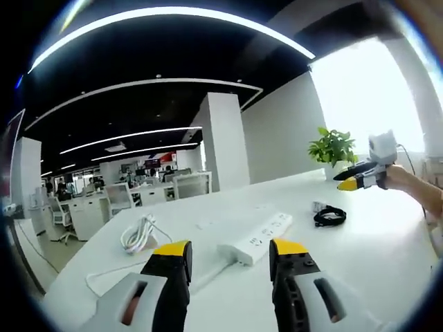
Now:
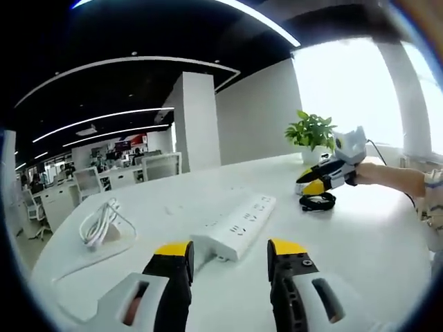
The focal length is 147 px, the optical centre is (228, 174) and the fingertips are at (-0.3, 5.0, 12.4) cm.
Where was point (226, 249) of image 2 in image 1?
[245, 255]
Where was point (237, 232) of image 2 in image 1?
[254, 243]
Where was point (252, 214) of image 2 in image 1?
[270, 229]
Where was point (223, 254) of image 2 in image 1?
[242, 259]
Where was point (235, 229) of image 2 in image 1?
[253, 241]
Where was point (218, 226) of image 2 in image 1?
[240, 238]
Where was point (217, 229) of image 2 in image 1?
[239, 241]
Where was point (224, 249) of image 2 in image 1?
[243, 255]
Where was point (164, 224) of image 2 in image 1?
[196, 237]
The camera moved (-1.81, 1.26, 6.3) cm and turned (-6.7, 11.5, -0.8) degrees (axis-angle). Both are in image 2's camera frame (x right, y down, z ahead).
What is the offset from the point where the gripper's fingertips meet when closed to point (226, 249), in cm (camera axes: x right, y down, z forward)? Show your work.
In image 1: (245, 255)
Lens distortion: too large to triangulate
Estimated depth ≈ 18.3 cm
Right of the camera ≈ -0.2 cm
Down from the camera ≈ 10.2 cm
From the fingertips = (right, down, depth) − fingertips = (-0.2, 10.2, 18.3) − (-0.3, 5.0, 12.4) = (0.1, 5.2, 5.9) cm
Between the fingers? no
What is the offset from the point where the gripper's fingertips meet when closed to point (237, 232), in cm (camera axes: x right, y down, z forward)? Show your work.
In image 1: (254, 243)
Lens distortion: too large to triangulate
Estimated depth ≈ 21.2 cm
Right of the camera ≈ 1.4 cm
Down from the camera ≈ 8.8 cm
From the fingertips = (right, down, depth) − fingertips = (1.4, 8.8, 21.2) − (-0.3, 5.0, 12.4) = (1.7, 3.8, 8.8) cm
Between the fingers? no
